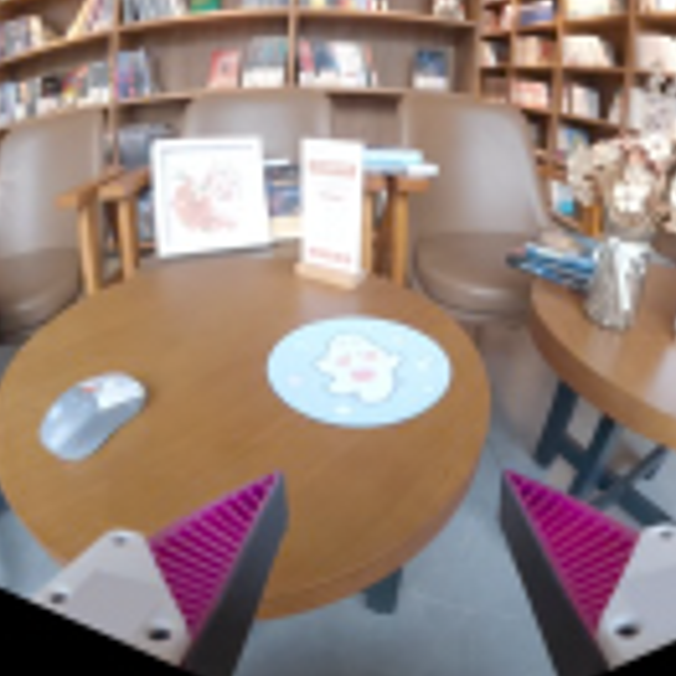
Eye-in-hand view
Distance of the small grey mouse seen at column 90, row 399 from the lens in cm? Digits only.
38.1
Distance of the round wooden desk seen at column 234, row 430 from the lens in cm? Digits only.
40.8
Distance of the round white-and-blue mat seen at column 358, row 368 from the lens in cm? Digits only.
49.0
